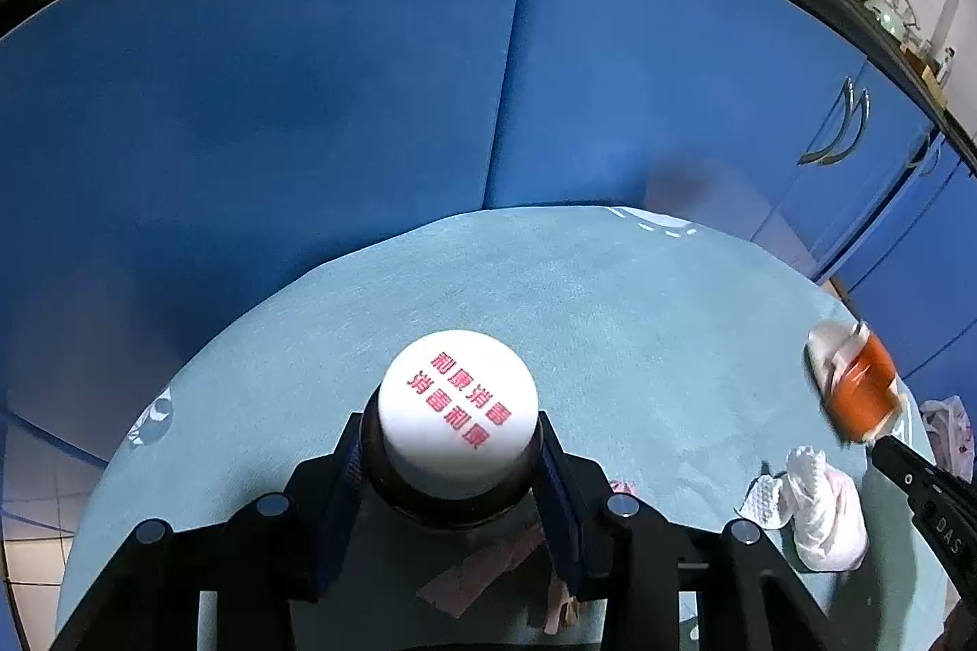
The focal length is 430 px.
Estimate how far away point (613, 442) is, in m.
0.148
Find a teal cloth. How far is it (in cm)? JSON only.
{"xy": [657, 334], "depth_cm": 17.3}
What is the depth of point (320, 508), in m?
0.077
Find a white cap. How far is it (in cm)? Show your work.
Location: (458, 397)
Opposite edges: (442, 331), (475, 495)
Apparent size = sqrt((475 - 442)**2 + (495 - 331)**2) = 167 px
Physical size ~ 3.8 cm
Depth = focal length * physical size / apparent size = 430 * 3.8 / 167 = 9.8 cm
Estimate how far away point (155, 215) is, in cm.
13.7
